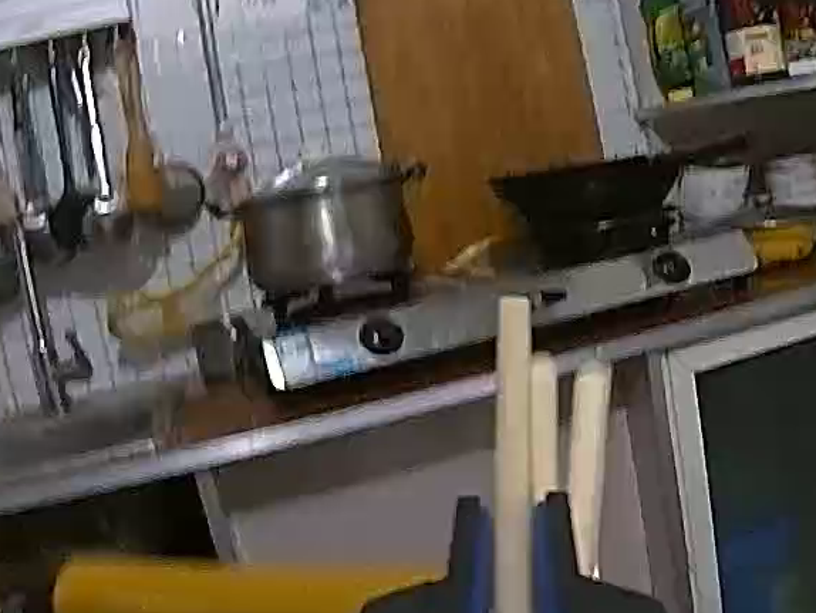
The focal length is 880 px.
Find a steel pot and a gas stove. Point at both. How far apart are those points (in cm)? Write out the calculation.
Steel pot: at (326, 221), depth ≈ 116.0 cm
Gas stove: at (444, 316), depth ≈ 110.3 cm
Gap across the image ≈ 20.7 cm
Depth gap = 116.0 - 110.3 = 5.7 cm
Straight-line distance = √(gap across the image² + depth gap²) = √(20.7² + 5.7²) = 21.5 cm
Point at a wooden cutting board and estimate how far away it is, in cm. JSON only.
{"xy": [468, 34], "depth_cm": 160.3}
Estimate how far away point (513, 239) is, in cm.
156.7
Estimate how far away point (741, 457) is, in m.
1.199
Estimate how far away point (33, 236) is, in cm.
127.0
